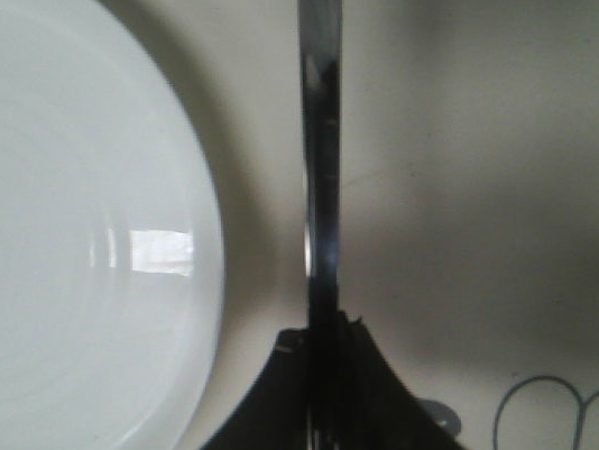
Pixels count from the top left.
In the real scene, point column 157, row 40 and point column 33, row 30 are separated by 3.7 cm, point to point.
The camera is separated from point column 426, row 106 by 16.0 cm.
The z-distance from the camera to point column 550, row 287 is 16.2 cm.
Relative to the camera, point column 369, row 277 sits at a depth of 16.9 cm.
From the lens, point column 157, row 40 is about 16.5 cm away.
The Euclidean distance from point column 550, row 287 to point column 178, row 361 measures 11.4 cm.
